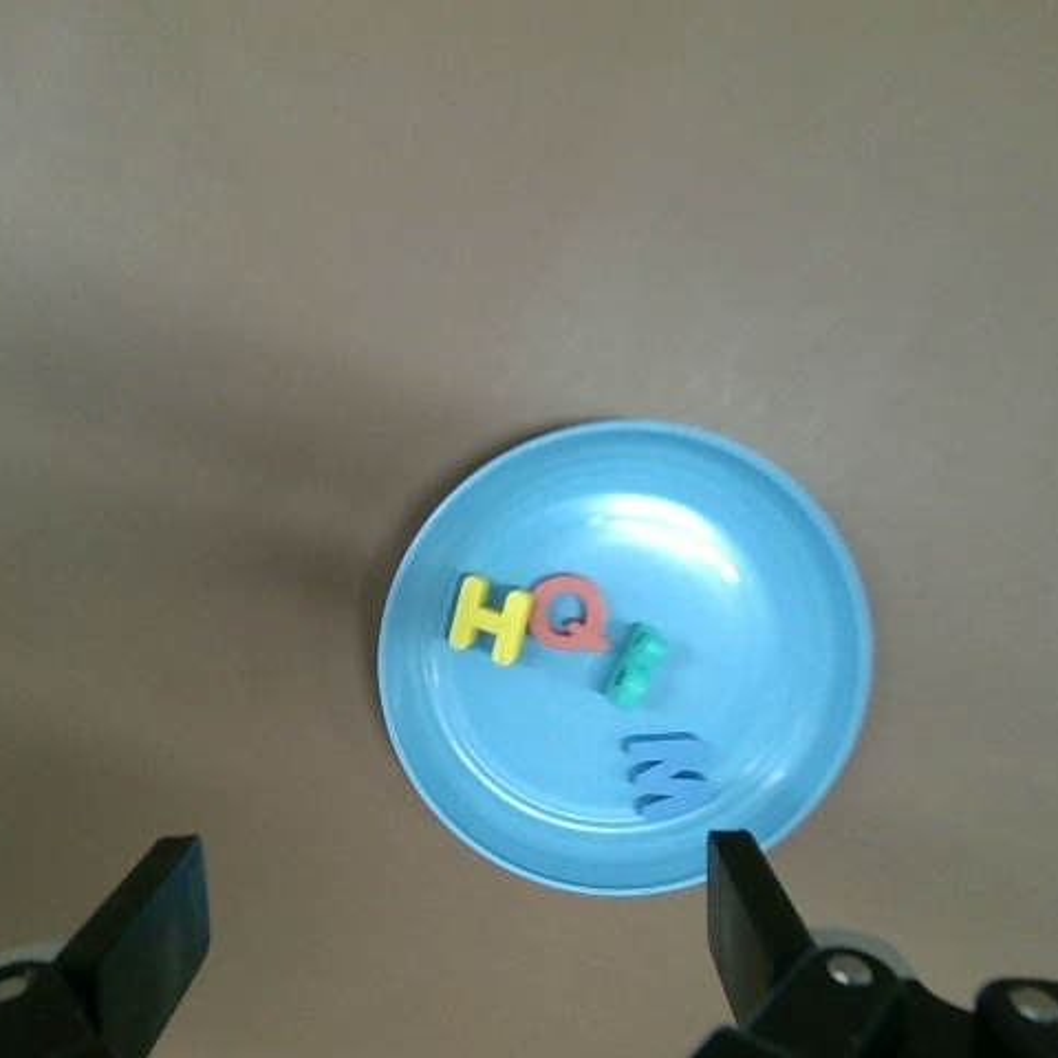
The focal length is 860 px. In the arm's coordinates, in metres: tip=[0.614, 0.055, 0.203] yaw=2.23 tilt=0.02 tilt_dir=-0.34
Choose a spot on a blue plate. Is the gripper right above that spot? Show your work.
Blue plate: at (752, 574)
Going straight down, the gripper lands at: (490, 622)
Offset right in the image ≈ 0.110 m
Offset up in the image ≈ 0.016 m
Image right, in the arm's axes = (cos(yaw), sin(yaw)) = (cos(2.23), sin(2.23)) = (-0.612, 0.790)
Image up, in the arm's axes = (-sin(yaw), cos(yaw)) = (-0.790, -0.612)
Move = offset right × image right + offset up × image up = 0.110 × (-0.612, 0.790) + 0.016 × (-0.790, -0.612) = (-0.080, 0.077) m
New position = tip + move = (0.614, 0.055) + (-0.080, 0.077) = (0.534, 0.132) m
Length of the move = √((-0.080)² + 0.077²) = 0.111 m
Lined up (within 0.02 m)? 0.111 ≥ 0.02, so no
